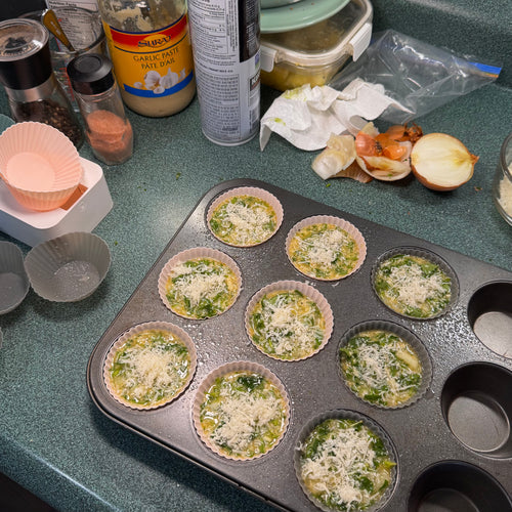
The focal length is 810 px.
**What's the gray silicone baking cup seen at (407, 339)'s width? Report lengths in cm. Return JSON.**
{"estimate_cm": 7.3}

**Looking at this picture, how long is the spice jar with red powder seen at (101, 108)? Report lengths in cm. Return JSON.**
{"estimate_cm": 9.6}

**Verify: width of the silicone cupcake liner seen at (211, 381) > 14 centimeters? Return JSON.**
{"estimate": false}

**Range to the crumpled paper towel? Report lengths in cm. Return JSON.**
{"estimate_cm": 74.0}

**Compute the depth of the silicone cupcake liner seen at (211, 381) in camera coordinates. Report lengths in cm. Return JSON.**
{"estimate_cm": 59.5}

